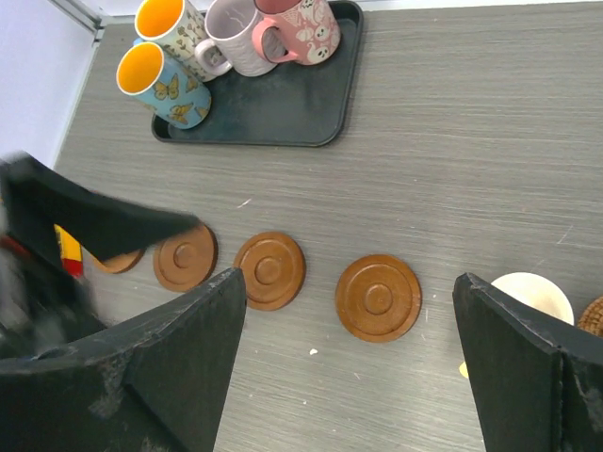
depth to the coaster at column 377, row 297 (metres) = 0.51
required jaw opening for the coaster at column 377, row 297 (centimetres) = 11
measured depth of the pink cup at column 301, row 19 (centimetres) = 54
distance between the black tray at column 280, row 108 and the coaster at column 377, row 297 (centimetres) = 33
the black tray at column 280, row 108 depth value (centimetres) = 63
